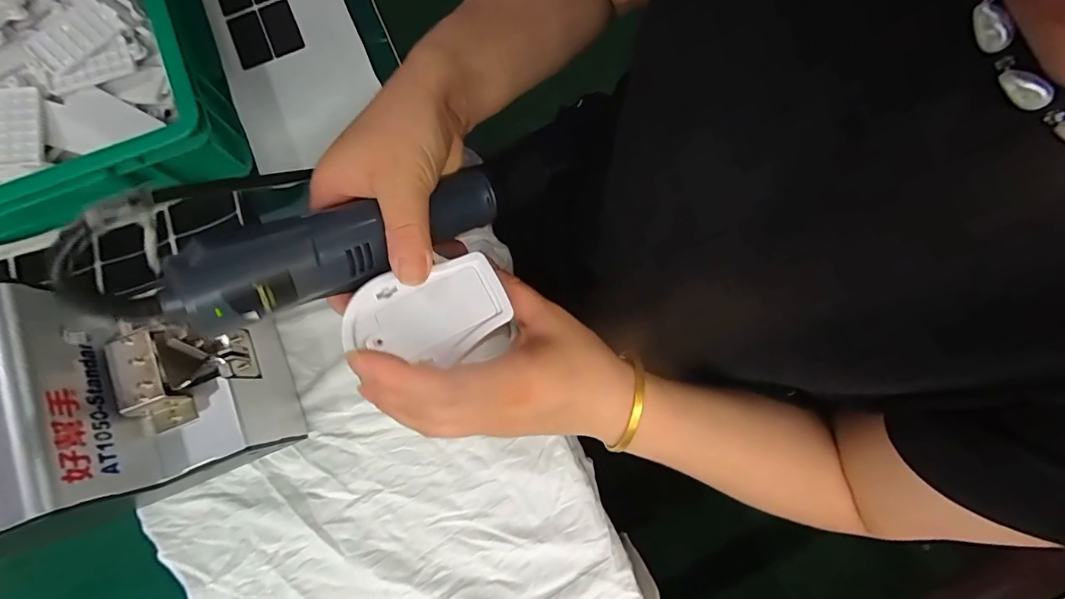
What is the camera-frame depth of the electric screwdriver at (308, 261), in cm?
25.4
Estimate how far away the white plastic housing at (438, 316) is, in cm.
25.1
